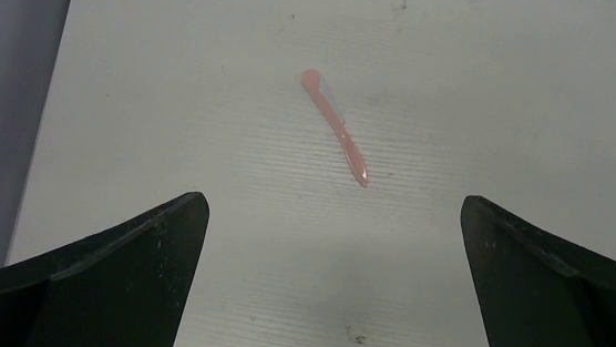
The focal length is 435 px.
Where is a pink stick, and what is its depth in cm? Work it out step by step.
Location: (335, 126)
Edge pixels: (307, 71), (368, 180)
Apparent span = √((368 − 307)² + (180 − 71)²) = 125 px
Real span ≈ 10.3 cm
Depth = focal length × real span ÷ apparent span = 435 × 10.3 ÷ 125 = 35.8 cm
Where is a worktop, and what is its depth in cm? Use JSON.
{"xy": [532, 13], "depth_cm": 36.7}
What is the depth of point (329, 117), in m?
0.354
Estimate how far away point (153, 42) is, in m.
0.364
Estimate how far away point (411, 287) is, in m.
0.336
